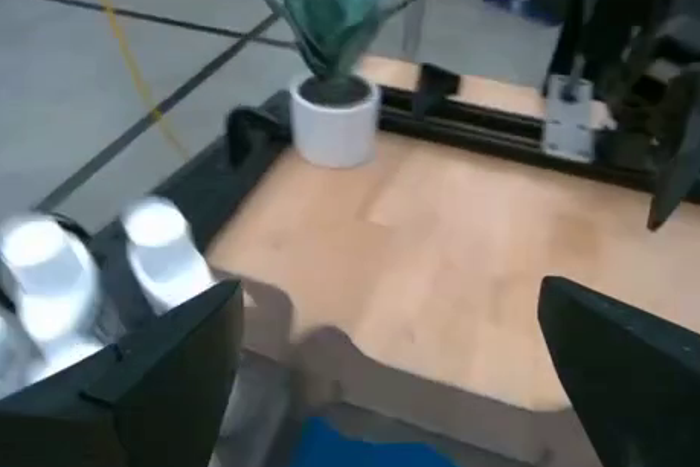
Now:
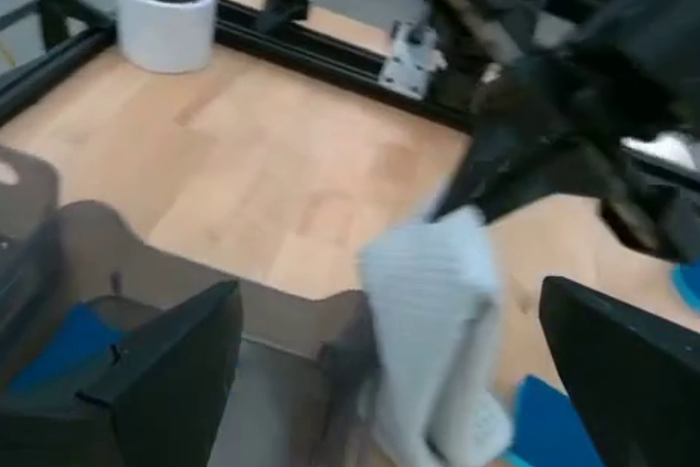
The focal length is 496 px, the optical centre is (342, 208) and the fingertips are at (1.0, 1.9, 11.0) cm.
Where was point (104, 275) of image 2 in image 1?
[329, 385]
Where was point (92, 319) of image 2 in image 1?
[327, 429]
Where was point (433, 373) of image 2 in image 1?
out of view
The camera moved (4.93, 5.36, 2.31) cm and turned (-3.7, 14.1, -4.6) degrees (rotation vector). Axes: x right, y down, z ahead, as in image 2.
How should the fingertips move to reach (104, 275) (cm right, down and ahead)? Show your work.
Same point in image 1: (329, 385)
Lens distortion: small
With the camera's turn undone = (329, 385) rotated by (3.7, -14.1, 4.6) degrees = (192, 349)
Shift in x = 192 - 104 = 88 px
Pixels from centre = 192 - 342 = -150 px
Depth = (focal length × move right - pixels from centre × move ahead) / shift = (496 × 4.93 - (-150) × 2.31) / 88 = (2445.28 - (-346.5)) / 88 = 2791.78 / 88 = 31.7 cm
Right of the camera = (x - centre x) × depth / focal length = (104 - 342) × 31.7 / 496 = -15.2 cm
Down from the camera = (y - centre y) × depth / focal length = (275 - 208) × 31.7 / 496 = 4.3 cm
From the fingertips = (right, down, depth) - fingertips = (-15.2, 4.3, 31.7) - (1.0, 1.9, 11.0) = (-16.2, 2.4, 20.7) cm
Between the fingers? no
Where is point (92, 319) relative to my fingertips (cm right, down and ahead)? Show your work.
Same point in image 1: (327, 429)
Lens distortion: small
With the camera's turn undone = (327, 429) rotated by (3.7, -14.1, 4.6) degrees = (186, 393)
Shift in x = 186 - 92 = 94 px
Pixels from centre = 186 - 342 = -156 px
Depth = (focal length × move right - pixels from centre × move ahead) / shift = (496 × 4.93 - (-156) × 2.31) / 94 = (2445.28 - (-360.36)) / 94 = 2805.64 / 94 = 29.8 cm
Right of the camera ≈ -15.1 cm
Down from the camera ≈ 6.8 cm
From the fingertips = (right, down, depth) - fingertips = (-15.1, 6.8, 29.8) - (1.0, 1.9, 11.0) = (-16.1, 4.9, 18.8) cm
Between the fingers? no
